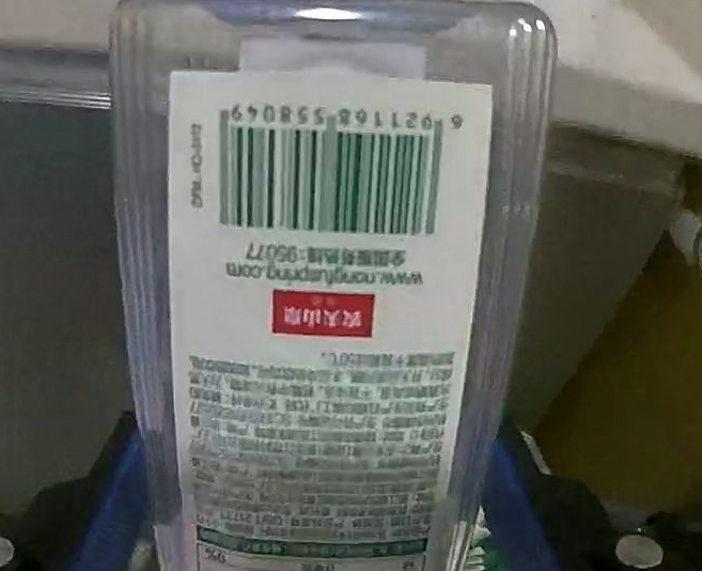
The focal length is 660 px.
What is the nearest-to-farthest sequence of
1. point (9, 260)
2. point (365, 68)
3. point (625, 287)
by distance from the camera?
point (365, 68) < point (9, 260) < point (625, 287)

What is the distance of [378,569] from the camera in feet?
0.342

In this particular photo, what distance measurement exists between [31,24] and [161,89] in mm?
320

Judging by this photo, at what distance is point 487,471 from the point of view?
0.337 ft

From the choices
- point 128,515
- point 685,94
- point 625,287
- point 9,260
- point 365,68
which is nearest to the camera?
point 365,68

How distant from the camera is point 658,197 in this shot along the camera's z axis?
1.507 ft

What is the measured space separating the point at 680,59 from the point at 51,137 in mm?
461

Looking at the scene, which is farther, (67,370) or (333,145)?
(67,370)

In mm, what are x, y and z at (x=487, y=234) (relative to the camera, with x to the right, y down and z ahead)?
(18, -6, 84)

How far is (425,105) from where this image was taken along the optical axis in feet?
0.250

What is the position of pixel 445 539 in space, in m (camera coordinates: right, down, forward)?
(0.016, 0.043, 0.105)

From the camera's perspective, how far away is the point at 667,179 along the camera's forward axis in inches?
17.80

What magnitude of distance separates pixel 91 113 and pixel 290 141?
1.135 ft

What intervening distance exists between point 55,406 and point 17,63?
0.349 m

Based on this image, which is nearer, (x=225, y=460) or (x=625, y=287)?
(x=225, y=460)

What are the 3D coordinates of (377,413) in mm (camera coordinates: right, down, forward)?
(4, 18, 91)

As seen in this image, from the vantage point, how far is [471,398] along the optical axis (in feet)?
0.304

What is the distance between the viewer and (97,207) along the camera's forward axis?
16.62 inches

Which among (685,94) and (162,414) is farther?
(685,94)

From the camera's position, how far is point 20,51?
1.115ft

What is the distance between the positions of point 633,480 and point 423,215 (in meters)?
0.542

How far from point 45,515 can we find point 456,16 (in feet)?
0.290

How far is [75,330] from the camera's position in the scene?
50.2 centimetres
